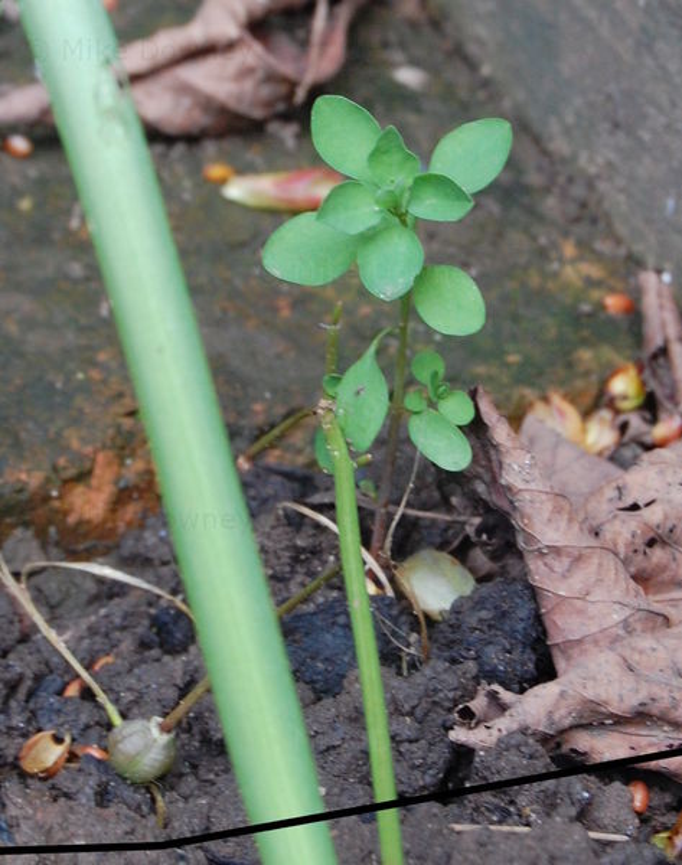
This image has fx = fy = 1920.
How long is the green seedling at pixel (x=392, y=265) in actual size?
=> 5.7 cm
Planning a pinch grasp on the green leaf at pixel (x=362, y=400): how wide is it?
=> 0.7 cm
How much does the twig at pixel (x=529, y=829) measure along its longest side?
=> 2.5 cm
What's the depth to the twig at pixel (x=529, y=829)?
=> 25.9 cm
